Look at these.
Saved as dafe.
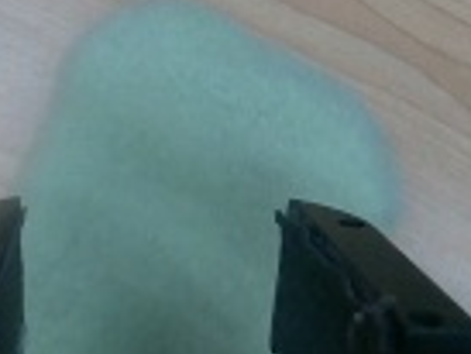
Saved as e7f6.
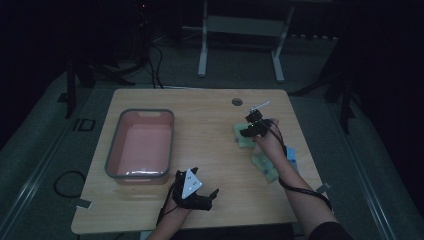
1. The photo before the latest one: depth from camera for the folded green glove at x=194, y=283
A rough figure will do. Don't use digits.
One hundred forty-nine millimetres
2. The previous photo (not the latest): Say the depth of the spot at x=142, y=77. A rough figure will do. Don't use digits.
One hundred sixty-six millimetres
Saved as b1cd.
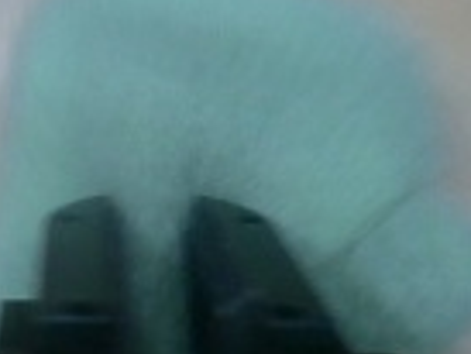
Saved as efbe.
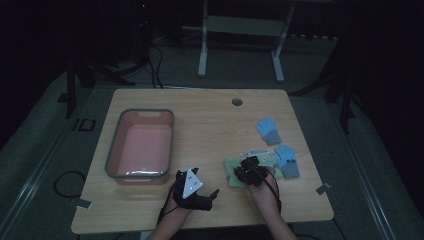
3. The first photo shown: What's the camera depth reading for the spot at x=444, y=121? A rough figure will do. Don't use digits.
One hundred seventy-eight millimetres
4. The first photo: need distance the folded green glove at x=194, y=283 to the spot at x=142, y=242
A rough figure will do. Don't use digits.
Fourteen millimetres
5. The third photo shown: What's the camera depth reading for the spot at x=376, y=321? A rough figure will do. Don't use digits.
One hundred four millimetres
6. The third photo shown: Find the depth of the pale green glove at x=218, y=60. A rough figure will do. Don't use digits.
Ninety-nine millimetres
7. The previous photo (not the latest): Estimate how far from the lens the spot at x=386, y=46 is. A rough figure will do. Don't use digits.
One hundred forty-seven millimetres
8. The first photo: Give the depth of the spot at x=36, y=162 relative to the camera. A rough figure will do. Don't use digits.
One hundred fifty-six millimetres
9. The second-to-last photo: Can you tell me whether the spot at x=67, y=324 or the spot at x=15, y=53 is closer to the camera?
The spot at x=67, y=324
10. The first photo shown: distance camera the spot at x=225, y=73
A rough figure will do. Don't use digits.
One hundred sixty-nine millimetres
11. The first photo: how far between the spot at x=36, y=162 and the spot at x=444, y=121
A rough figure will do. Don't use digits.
Ninety millimetres
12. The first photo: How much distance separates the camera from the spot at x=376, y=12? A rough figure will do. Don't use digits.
One hundred eighty-four millimetres
